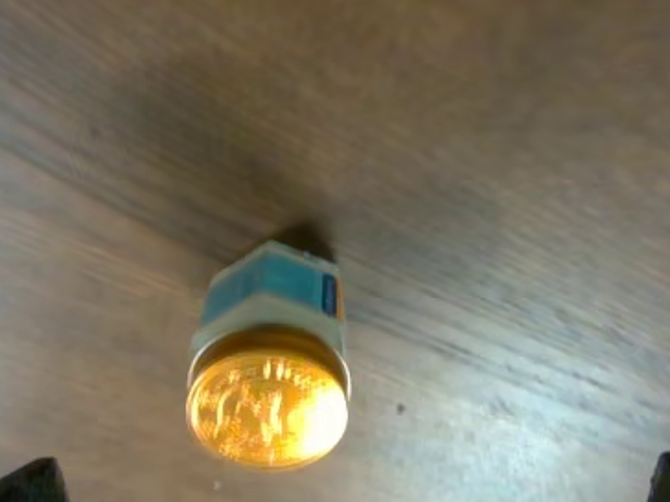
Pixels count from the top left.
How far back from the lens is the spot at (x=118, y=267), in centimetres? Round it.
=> I'd estimate 19 centimetres.
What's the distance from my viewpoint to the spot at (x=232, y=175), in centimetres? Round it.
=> 17 centimetres, roughly.
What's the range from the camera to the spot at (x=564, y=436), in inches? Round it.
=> The spot at (x=564, y=436) sits about 9 inches away.
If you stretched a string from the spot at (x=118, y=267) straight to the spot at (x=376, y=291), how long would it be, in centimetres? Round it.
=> It comes to 8 centimetres.
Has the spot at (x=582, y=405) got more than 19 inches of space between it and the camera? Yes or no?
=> no
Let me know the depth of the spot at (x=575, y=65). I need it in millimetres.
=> Its depth is about 158 millimetres.
